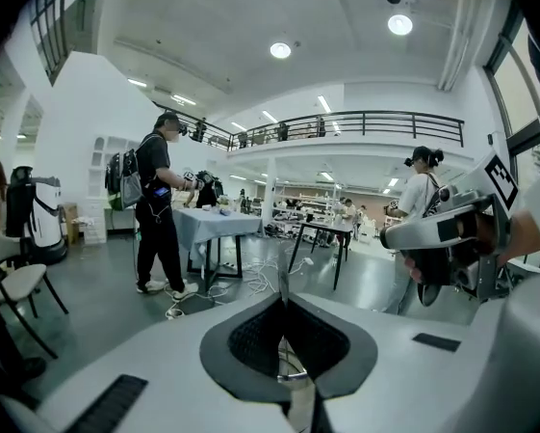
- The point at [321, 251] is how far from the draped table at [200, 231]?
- 3.16m.
